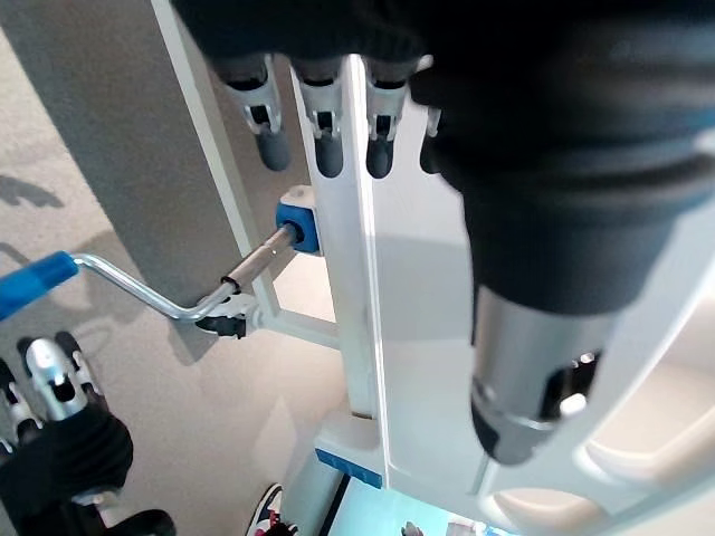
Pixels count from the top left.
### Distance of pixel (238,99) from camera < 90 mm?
no

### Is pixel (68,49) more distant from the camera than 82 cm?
no

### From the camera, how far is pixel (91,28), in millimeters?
442 mm

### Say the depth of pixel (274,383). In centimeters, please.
93 cm

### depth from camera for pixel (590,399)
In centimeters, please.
26 cm

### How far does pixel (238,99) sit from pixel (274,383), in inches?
35 in

